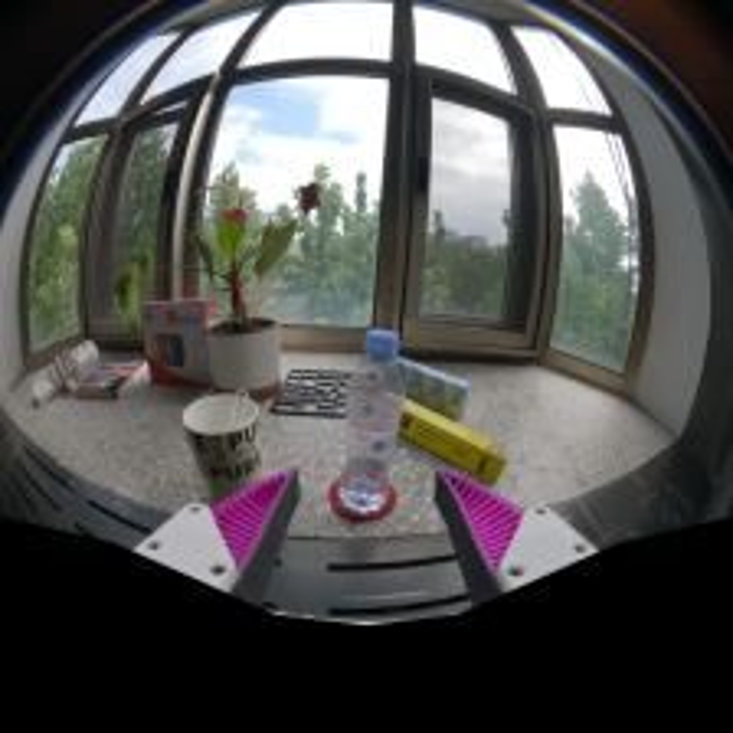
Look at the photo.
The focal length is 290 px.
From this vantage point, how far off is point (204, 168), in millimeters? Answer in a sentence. In camera coordinates, point (204, 168) has a depth of 681 mm.
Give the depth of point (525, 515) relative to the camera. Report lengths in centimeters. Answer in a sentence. Seen from the camera, point (525, 515) lies at a depth of 9.1 cm.
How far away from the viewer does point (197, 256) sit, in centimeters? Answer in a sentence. In camera coordinates, point (197, 256) has a depth of 79.6 cm.
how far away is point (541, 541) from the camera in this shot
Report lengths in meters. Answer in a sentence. Seen from the camera, point (541, 541) lies at a depth of 0.069 m.
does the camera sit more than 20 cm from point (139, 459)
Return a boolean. True
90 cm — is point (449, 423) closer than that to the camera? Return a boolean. True
